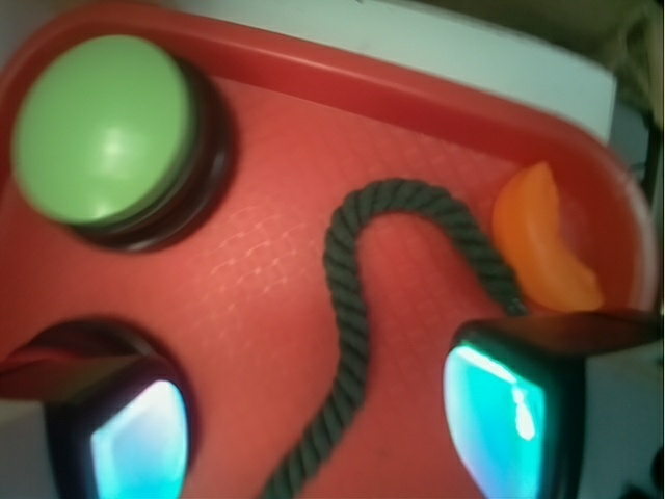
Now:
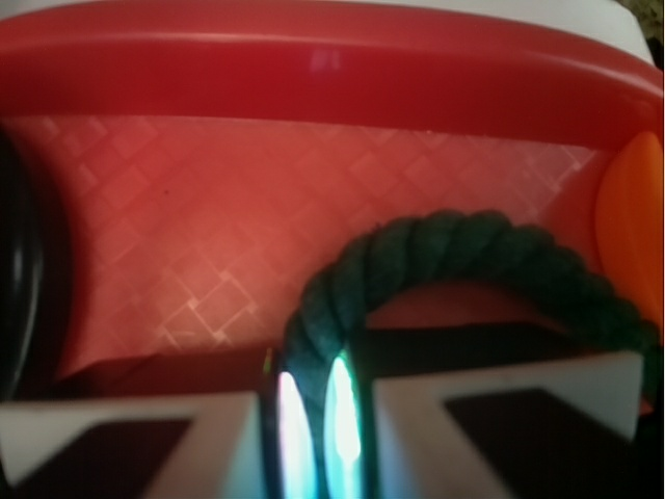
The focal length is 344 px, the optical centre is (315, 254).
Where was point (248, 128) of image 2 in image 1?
[337, 119]
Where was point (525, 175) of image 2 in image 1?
[470, 175]
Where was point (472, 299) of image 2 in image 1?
[422, 228]
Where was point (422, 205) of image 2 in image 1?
[411, 177]
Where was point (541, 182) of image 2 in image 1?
[479, 181]
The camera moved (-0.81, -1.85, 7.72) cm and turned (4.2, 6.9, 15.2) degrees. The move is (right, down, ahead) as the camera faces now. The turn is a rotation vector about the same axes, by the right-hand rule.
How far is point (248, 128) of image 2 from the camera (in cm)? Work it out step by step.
Same point in image 1: (337, 119)
Lens distortion: small
With the camera's turn undone = (337, 119) rotated by (-4.2, -6.9, -15.2) degrees = (264, 151)
Shift in y = 151 - 128 = 23 px
Pixels from centre = 151 - 254 = -103 px
Depth = (focal length · move down - pixels from centre · move ahead) / shift = (344 · (-1.85) - (-103) · 7.72) / 23 = (-636.4 - (-795.16)) / 23 = 158.76 / 23 = 6.9 cm
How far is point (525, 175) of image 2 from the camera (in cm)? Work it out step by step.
Same point in image 1: (470, 175)
Lens distortion: too large to triangulate
Depth by eye ≈ 7.3 cm
